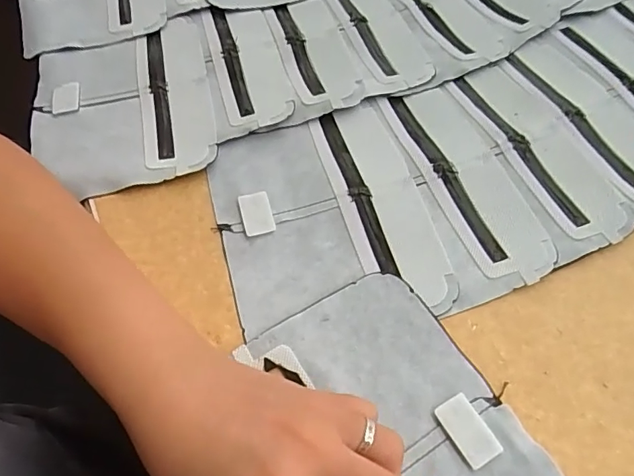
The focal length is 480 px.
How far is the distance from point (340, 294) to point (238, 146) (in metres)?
0.137

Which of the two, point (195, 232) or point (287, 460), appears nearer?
point (287, 460)

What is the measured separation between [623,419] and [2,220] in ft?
1.078

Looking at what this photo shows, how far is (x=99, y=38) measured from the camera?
15.66 inches

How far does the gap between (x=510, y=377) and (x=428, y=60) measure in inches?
9.95

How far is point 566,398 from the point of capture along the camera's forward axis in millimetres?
253

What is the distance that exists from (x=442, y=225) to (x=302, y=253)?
0.299ft

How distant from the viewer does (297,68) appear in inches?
15.14

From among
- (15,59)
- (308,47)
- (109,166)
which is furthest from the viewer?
(15,59)

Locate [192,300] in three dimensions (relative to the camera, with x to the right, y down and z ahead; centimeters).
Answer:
(-7.4, 3.7, 28.3)

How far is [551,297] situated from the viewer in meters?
0.281

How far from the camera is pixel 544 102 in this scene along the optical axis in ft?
1.168

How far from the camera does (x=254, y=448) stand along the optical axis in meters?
0.186

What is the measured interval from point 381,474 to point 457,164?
0.211 m

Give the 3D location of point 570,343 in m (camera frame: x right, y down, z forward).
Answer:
(0.142, 0.059, 0.268)

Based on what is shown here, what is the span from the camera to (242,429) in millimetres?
190

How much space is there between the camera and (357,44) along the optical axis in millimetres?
401

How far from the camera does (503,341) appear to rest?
0.883ft

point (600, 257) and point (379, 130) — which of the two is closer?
point (600, 257)

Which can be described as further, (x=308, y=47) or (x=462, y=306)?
(x=308, y=47)

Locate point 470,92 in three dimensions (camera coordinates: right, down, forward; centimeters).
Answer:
(12.0, -11.3, 37.3)

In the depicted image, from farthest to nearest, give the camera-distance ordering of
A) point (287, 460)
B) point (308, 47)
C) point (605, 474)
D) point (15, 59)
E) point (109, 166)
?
point (15, 59), point (308, 47), point (109, 166), point (605, 474), point (287, 460)

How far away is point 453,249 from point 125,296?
0.189 m
